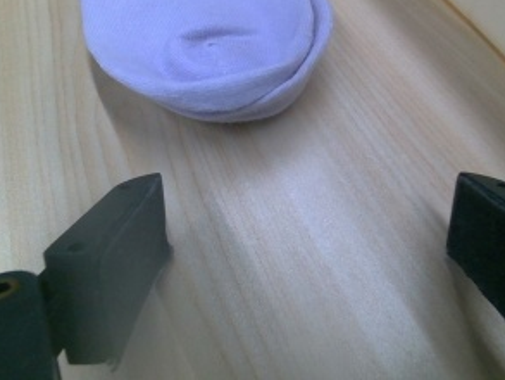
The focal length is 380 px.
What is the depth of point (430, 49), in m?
0.138
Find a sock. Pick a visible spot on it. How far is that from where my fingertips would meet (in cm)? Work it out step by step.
Where the fingertips would meet: pixel (303, 194), depth: about 11.2 cm
Sock: pixel (205, 35), depth: about 12.5 cm
Ahead = object depth - fingertip depth = 12.5 - 11.2 = 1.3 cm
Right of the fingertips: about -3.1 cm
Down from the fingertips: about -5.2 cm
Straight-line distance = sqrt(ahead^2 + right^2 + down^2) = sqrt(1.3^2 + (-3.1)^2 + (-5.2)^2) = 6.2 cm
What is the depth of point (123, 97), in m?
0.130
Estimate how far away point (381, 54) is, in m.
0.138
